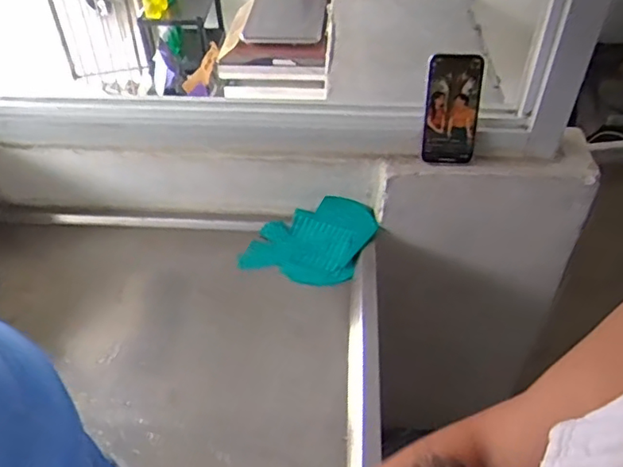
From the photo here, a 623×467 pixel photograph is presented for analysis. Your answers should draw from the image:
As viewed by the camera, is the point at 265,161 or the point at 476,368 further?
the point at 476,368

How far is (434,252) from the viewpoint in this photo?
85.3 centimetres

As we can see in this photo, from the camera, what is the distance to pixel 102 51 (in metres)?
2.621

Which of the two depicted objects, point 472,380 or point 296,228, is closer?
point 296,228

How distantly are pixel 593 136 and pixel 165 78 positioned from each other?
1447 mm

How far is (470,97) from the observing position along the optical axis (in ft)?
2.376

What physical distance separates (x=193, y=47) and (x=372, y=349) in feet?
6.218

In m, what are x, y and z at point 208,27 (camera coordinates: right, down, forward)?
(-0.435, -0.873, 2.420)

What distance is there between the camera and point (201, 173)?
822mm

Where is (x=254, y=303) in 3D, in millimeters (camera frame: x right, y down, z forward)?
(-77, 95, 771)

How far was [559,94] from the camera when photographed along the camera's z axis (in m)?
0.732

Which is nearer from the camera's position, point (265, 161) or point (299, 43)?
point (265, 161)

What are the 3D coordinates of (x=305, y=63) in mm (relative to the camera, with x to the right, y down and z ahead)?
(-16, -445, 1501)

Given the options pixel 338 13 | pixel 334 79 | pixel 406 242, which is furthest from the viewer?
pixel 338 13

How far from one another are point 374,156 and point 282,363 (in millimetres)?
305

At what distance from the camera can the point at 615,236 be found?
1082 mm

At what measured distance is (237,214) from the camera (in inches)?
34.24

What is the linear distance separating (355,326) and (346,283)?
79 mm

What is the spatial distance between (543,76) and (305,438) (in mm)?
528

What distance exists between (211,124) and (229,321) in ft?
0.888

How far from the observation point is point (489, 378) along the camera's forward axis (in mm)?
1053

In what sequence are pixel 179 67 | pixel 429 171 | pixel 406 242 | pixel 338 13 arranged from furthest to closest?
pixel 179 67 → pixel 338 13 → pixel 406 242 → pixel 429 171

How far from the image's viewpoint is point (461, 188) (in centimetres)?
76.6
